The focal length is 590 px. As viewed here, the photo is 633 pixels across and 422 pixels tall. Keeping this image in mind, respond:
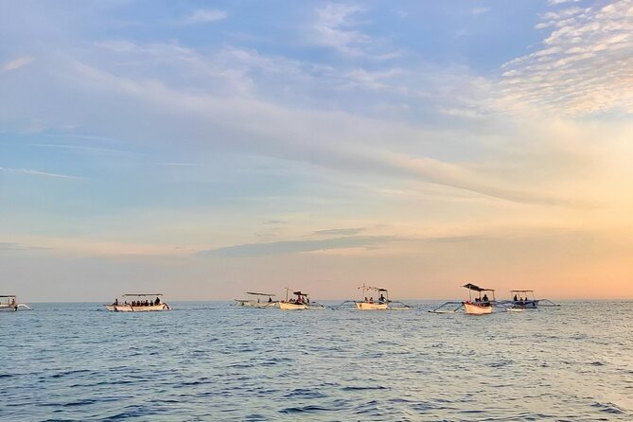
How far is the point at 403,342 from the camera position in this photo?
2410 inches

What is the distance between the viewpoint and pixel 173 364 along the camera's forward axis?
143 feet

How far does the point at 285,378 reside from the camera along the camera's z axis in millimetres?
36219

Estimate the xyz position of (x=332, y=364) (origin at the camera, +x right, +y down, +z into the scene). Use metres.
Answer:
(1.16, 11.13, 42.72)

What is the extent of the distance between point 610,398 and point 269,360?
2468cm

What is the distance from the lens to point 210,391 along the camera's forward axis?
31453 millimetres

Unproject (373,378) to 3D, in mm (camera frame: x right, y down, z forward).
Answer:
(3397, 10049, 35312)

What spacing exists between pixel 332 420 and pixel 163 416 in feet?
23.8

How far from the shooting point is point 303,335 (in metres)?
73.6

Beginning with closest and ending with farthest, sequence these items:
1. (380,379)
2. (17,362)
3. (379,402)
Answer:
(379,402)
(380,379)
(17,362)

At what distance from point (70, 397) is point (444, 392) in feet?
63.0

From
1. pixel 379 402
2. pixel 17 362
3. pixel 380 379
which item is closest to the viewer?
pixel 379 402

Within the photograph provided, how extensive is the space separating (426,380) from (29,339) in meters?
54.5

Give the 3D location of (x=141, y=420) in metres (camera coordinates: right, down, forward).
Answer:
(-7.27, 8.71, 24.52)

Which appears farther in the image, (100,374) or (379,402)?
(100,374)

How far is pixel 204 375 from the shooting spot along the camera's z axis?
37.7m

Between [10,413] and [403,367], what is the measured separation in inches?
964

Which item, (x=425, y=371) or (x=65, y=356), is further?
(x=65, y=356)

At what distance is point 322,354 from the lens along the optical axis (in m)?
50.1

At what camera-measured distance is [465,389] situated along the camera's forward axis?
3164 cm

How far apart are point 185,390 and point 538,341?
4455cm

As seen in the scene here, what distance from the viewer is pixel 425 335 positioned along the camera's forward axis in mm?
72500

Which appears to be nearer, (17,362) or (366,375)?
(366,375)
